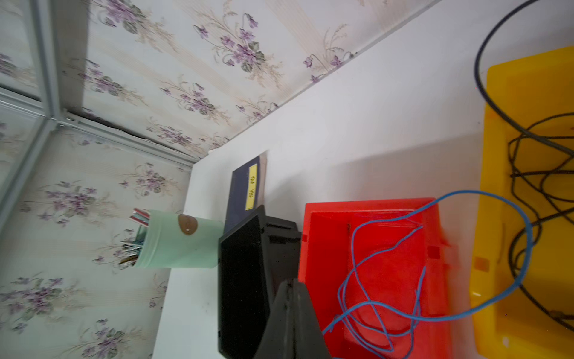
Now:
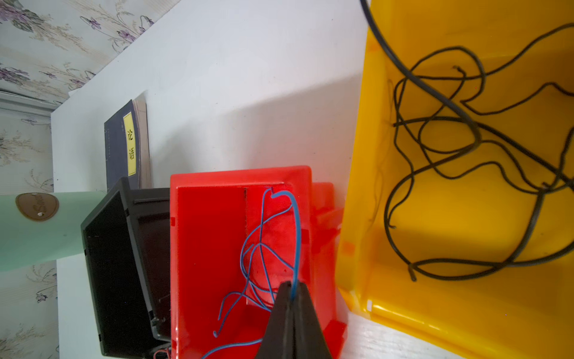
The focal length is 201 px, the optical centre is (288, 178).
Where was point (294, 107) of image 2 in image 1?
[399, 161]
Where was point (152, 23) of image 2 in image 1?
[277, 107]
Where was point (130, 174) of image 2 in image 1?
[248, 208]
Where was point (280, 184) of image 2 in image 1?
[409, 211]
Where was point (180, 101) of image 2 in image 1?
[295, 157]
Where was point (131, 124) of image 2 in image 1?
[255, 172]
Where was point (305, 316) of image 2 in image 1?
on the gripper
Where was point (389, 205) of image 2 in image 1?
[513, 251]
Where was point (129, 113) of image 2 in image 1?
[255, 164]
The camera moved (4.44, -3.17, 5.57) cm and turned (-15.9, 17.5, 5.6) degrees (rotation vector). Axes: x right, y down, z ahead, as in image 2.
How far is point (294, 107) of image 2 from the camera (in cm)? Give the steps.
Same point in image 1: (399, 161)
Lens distortion: small
With the camera's turn undone = (399, 161) rotated by (15.9, -17.5, -5.6) degrees = (328, 99)
Parallax in x = 328 - 294 = 34 px
Pixels from centre = 328 - 288 = 40 px
Depth = (focal length × move right - pixels from centre × move ahead) / parallax = (201 × 4.44 - 40 × 5.57) / 34 = (892.44 - 222.8) / 34 = 669.64 / 34 = 19.7 cm
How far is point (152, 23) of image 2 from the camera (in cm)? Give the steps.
Same point in image 1: (277, 107)
Lens distortion: small, but non-square pixels can throw off triangulation
Estimated depth ≈ 35.1 cm
